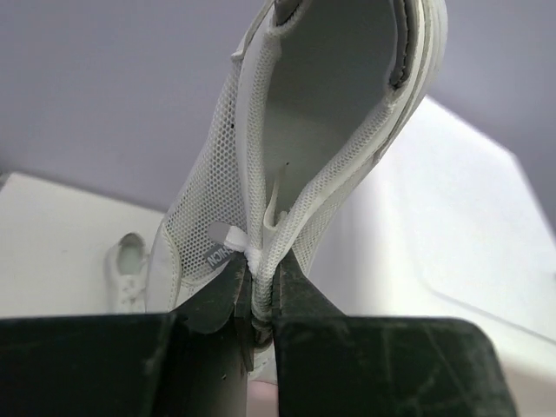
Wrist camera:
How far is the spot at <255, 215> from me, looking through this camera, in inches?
Maybe 5 inches.

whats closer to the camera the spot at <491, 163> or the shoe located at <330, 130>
The closer one is the shoe located at <330, 130>.

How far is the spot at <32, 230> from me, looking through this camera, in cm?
Close to 58 centimeters.

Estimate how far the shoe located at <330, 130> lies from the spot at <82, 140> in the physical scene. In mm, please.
557 millimeters

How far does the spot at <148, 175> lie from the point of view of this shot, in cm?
The camera is 64 centimeters from the spot at <148, 175>.

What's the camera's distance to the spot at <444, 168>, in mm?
It's roughly 398 millimeters from the lens.

